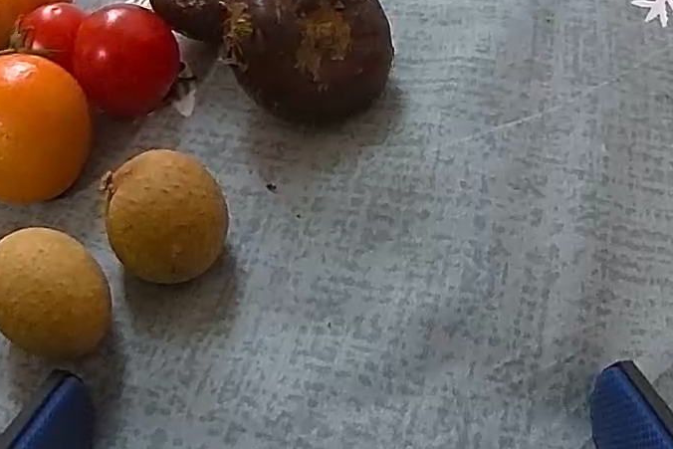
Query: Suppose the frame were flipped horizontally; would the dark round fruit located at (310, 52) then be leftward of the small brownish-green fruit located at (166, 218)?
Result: Yes.
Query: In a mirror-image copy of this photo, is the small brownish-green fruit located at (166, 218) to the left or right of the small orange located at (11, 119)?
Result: Left.
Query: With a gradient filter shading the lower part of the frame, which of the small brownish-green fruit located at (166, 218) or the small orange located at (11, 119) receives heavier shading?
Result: The small brownish-green fruit.
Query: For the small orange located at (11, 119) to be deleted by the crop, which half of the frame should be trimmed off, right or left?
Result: Left.
